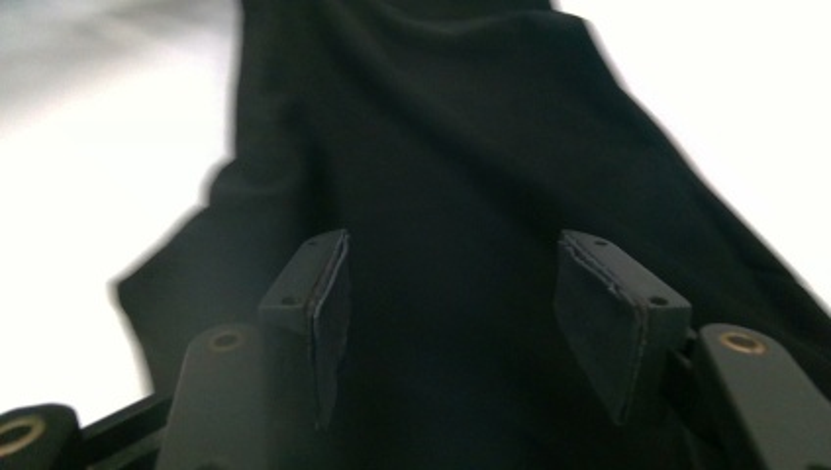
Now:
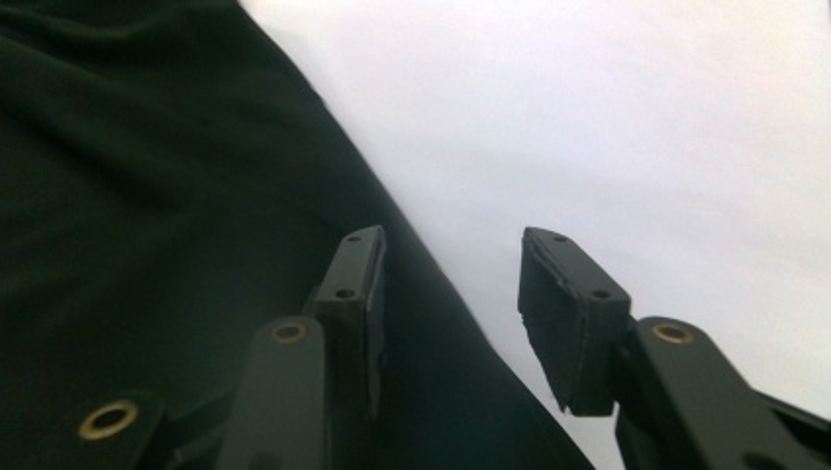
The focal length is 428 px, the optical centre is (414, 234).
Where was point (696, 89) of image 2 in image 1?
out of view
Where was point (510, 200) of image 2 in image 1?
out of view
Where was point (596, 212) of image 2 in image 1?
out of view
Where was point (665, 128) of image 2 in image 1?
out of view
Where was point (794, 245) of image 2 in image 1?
out of view
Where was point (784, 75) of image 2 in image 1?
out of view
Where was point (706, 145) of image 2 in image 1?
out of view
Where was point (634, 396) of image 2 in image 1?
on the gripper
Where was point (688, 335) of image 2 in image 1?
on the gripper
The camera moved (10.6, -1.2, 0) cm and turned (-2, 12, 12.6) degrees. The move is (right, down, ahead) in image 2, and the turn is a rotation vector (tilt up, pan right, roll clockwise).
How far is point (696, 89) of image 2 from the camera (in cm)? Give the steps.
In image 1: out of view, so can't triangulate
Depth by eye ≈ 21.3 cm
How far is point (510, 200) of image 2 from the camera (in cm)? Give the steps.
In image 1: out of view, so can't triangulate
Depth by eye ≈ 17.7 cm
